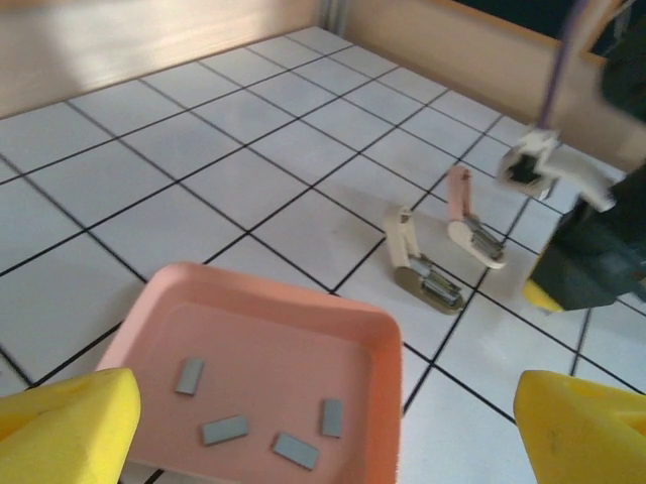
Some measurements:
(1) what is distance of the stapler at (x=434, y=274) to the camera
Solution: Approx. 357 millimeters.
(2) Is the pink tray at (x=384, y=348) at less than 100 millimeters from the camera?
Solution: No.
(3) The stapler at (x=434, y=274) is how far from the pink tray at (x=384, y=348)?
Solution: Approx. 95 millimeters.
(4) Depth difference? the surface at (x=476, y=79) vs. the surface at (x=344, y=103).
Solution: Approx. 125 millimeters.
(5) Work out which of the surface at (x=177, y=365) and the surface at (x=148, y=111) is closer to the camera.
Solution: The surface at (x=177, y=365).
